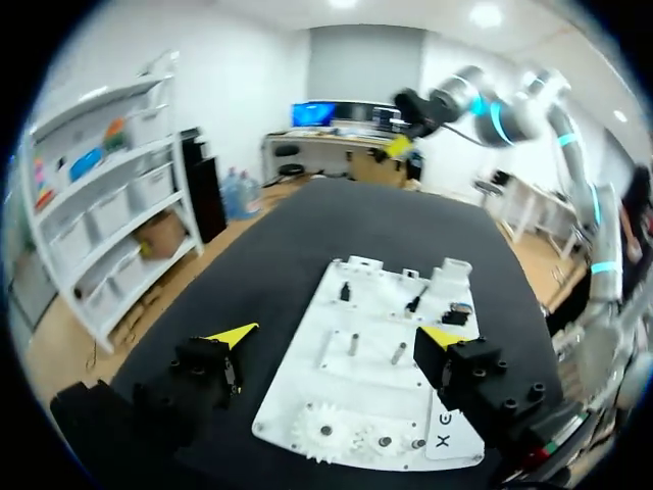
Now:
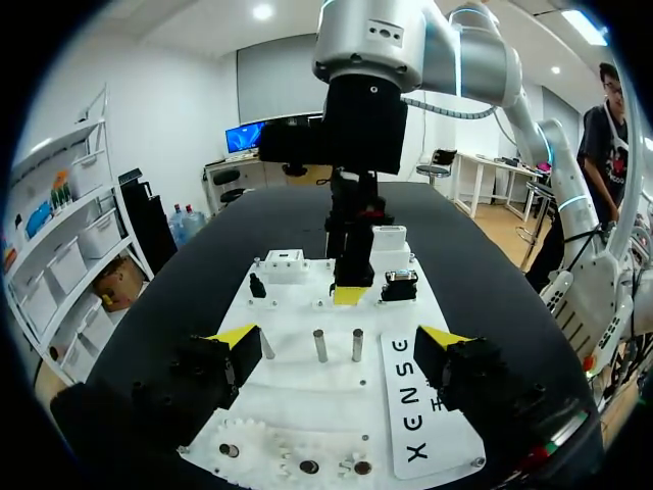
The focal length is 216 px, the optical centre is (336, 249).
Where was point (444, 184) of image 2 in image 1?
[495, 203]
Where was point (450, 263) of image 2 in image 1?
[494, 300]
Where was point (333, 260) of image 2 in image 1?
[404, 276]
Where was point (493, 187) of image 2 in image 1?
[540, 217]
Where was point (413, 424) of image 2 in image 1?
[445, 420]
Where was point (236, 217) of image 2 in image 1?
[308, 205]
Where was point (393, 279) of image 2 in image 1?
[454, 309]
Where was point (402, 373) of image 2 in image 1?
hidden
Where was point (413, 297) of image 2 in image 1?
[463, 324]
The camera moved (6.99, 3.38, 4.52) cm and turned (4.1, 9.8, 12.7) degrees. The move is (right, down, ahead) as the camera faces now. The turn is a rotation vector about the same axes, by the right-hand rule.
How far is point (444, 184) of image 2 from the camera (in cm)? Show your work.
In image 1: (495, 203)
Lens distortion: too large to triangulate
Estimated depth ≈ 240.0 cm
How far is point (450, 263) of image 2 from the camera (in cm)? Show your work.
In image 1: (494, 300)
Lens distortion: too large to triangulate
Estimated depth ≈ 30.2 cm
